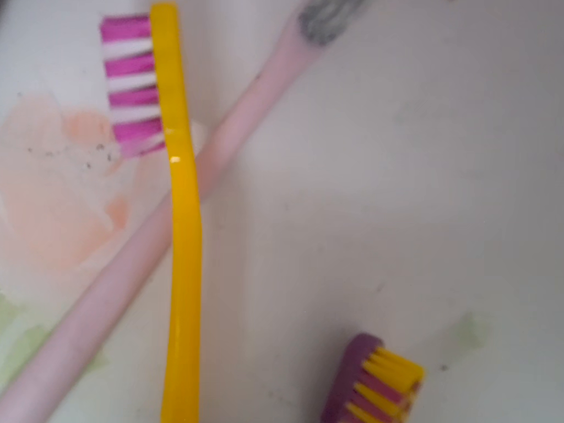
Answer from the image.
Looking at this photo, what's the depth of the surface at [441, 271] (centimetres)? Roughly is fine.
Answer: 11 centimetres
Which has more distance from the camera: the surface at [137, 118] or the surface at [554, 203]?
Answer: The surface at [554, 203]
If you measured straight from the surface at [425, 394] to the pink toothbrush at [57, 341] with a ruler, what would you get (centimetres)? Roughly is fine.
Answer: 10 centimetres
